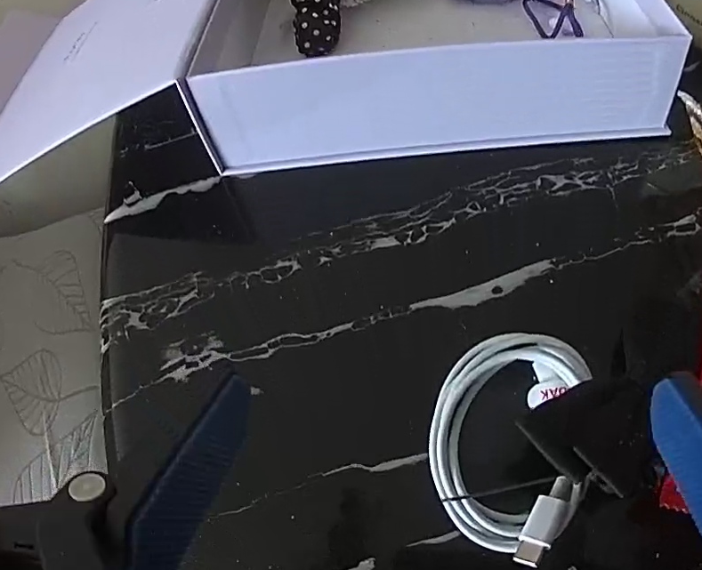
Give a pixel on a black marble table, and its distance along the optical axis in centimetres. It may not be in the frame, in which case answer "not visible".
373,264, 22.6cm
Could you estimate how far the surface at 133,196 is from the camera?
27.0cm
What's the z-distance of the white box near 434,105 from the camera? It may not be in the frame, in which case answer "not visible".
22.6cm
